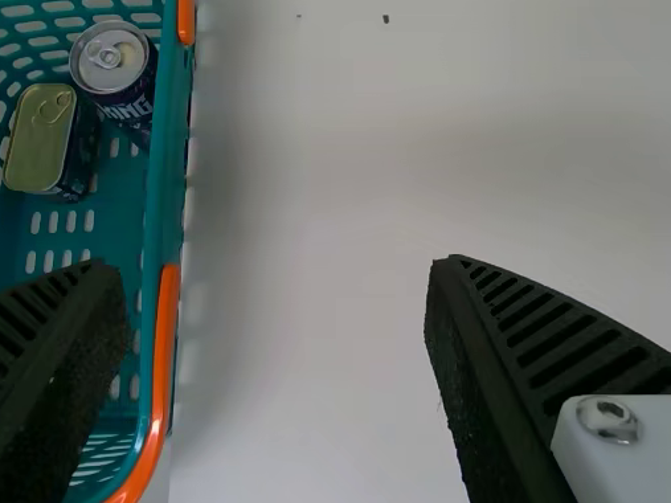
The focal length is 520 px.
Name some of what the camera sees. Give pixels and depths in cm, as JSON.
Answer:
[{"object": "can", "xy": [113, 58], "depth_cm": 32.3}, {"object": "tin", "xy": [40, 138], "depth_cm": 42.9}]

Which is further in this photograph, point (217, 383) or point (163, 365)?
point (217, 383)

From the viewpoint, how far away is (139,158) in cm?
47.4

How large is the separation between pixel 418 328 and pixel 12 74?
429 millimetres

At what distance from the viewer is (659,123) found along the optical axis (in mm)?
310

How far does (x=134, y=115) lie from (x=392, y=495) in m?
0.284

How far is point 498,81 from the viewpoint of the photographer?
1.052 ft

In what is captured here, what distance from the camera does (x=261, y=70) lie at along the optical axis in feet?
1.083

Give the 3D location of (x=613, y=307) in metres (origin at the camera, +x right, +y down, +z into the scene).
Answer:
(0.153, 0.031, 0.292)

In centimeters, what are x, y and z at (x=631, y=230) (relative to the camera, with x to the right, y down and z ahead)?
(16.8, -1.2, 29.9)

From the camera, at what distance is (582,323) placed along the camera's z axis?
0.093 m

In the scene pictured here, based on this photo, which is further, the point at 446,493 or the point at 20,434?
the point at 446,493

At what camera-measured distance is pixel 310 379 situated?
0.959 feet

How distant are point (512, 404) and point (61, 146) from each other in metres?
0.447

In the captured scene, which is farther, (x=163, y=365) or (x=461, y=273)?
(x=163, y=365)

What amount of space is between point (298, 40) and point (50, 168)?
24.4 cm

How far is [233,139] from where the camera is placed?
0.322 metres

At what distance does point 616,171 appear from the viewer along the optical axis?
306 mm
